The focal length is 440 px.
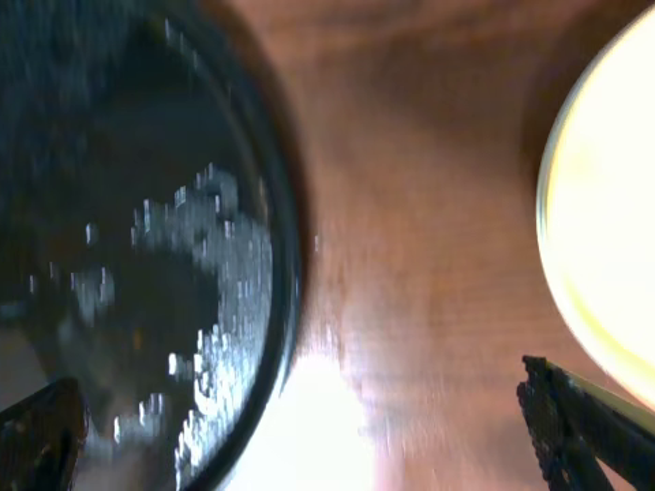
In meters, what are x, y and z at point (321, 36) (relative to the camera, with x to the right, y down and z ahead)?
(-0.003, -0.101, 0.212)

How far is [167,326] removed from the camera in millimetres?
228

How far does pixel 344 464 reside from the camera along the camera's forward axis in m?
0.23

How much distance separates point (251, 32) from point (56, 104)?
11.0cm

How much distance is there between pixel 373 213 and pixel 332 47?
0.270ft

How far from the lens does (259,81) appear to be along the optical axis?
216 millimetres

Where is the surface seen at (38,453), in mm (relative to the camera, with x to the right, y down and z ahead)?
(-52, 38, 75)

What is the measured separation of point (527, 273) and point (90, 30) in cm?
24.8

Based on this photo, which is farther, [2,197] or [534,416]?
[2,197]

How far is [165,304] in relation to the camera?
22.7cm

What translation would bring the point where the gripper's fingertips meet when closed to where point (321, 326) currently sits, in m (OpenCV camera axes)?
(0.004, 0.006, 0.130)

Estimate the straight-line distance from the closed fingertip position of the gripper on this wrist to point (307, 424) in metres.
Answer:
0.15

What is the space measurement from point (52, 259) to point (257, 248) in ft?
0.38

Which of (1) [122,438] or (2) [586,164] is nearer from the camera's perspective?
(2) [586,164]

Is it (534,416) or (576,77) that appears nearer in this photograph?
(534,416)

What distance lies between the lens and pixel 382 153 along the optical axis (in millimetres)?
215

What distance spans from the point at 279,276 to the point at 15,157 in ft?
0.52

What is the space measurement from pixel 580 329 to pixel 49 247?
0.868 feet

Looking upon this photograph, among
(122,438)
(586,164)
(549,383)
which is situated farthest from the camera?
(122,438)

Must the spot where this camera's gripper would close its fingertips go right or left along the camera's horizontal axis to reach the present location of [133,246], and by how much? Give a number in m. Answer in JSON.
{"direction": "left", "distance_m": 0.095}

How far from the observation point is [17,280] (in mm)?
233

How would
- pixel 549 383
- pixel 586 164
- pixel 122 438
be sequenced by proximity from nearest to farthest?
pixel 549 383, pixel 586 164, pixel 122 438

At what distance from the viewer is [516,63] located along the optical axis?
0.21 m

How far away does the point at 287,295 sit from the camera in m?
0.22

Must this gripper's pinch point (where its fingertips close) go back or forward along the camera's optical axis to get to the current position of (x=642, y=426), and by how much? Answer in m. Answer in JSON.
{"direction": "back", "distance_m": 0.025}

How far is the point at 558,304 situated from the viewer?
19.9 cm

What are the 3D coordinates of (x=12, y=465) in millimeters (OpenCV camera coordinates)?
(-52, 36, 68)
